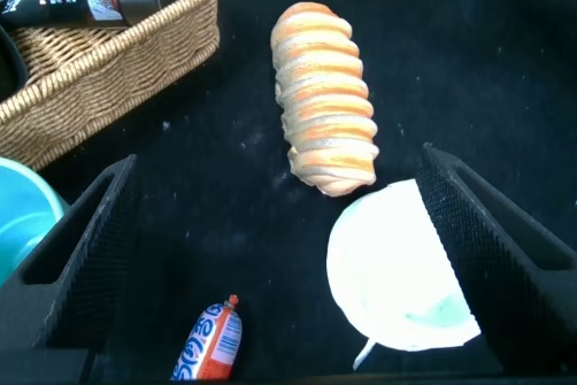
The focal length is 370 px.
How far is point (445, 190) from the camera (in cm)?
10.1
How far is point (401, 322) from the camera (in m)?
0.227
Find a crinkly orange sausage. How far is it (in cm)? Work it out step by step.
Location: (210, 341)
Edge pixels: (191, 332), (237, 352)
Size in the image = √((237 − 191)² + (352 − 332)²) = 50 px
Real size ≈ 2.7 cm
Distance = focal length × real size ÷ size in the image = 370 × 2.7 ÷ 50 = 20.0 cm
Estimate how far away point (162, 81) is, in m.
0.267
